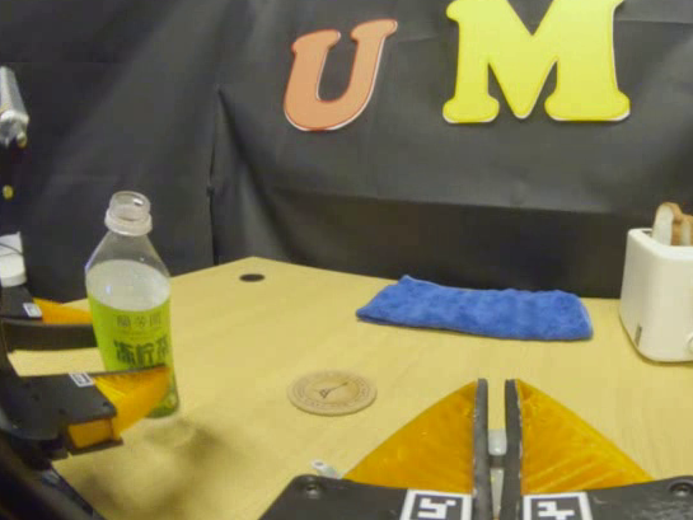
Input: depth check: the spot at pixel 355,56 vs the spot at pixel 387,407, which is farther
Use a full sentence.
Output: Comparing the spot at pixel 387,407 and the spot at pixel 355,56, the more distant object is the spot at pixel 355,56.
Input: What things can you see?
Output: I can see a bottle, a round coaster, a blue cloth, a toaster with bread, two big letters and some gripper fingers.
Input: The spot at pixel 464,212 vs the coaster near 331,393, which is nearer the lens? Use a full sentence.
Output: Between the spot at pixel 464,212 and the coaster near 331,393, the one more in the foreground is the coaster near 331,393.
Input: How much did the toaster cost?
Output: I can't tell from the photo.
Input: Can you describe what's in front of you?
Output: A light wooden table holds a coaster, a folded blue cloth and a white toaster, while a gripper on the left is at a bottle with a green label, and the letters U and M hang on a black backdrop.
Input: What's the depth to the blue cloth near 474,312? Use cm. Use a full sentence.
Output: The range from the camera to the blue cloth near 474,312 is 58.7 cm.
